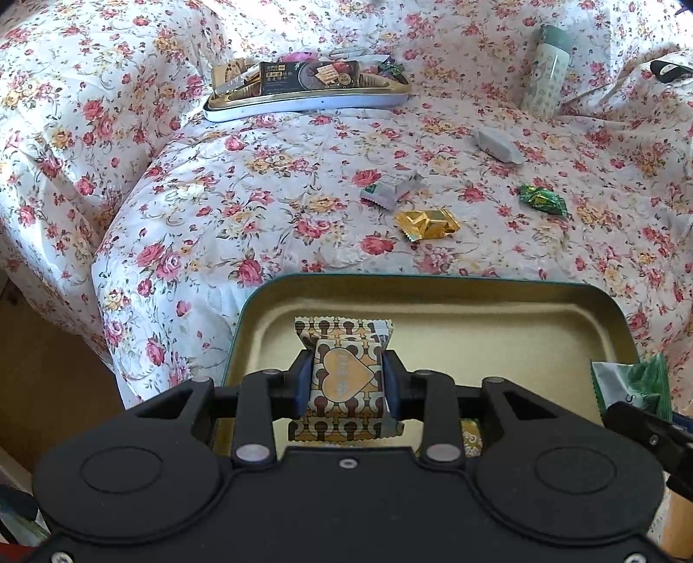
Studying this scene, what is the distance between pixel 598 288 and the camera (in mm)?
215

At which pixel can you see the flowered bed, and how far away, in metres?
(303,182), 0.307 metres

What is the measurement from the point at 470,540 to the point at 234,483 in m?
0.044

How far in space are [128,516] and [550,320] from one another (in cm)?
28.7

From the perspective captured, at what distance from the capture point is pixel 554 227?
0.892 feet

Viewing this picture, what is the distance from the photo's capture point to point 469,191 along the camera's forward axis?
30.4 cm

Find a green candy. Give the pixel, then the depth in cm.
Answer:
(544, 199), 28.2 cm

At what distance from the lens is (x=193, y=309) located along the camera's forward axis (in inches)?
8.74

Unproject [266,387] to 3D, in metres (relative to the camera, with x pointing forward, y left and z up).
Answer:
(0.089, 0.024, -0.031)

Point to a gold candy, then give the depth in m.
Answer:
(427, 223), 0.249 m

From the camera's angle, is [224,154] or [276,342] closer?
[276,342]

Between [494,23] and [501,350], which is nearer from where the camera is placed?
[501,350]

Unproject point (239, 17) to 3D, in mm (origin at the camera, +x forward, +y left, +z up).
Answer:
(402, 195, 467)

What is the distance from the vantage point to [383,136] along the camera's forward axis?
36.5cm

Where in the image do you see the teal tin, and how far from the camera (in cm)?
[433, 284], 22.9 cm

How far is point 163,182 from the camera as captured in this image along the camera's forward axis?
30.5cm

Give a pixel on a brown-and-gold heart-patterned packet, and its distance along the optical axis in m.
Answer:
(344, 381), 0.129 m

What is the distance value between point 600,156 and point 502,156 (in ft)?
0.795

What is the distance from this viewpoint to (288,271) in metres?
0.242

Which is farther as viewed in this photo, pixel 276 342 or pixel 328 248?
pixel 328 248

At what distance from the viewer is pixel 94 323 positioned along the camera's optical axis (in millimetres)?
290

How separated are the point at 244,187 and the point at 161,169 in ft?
0.442
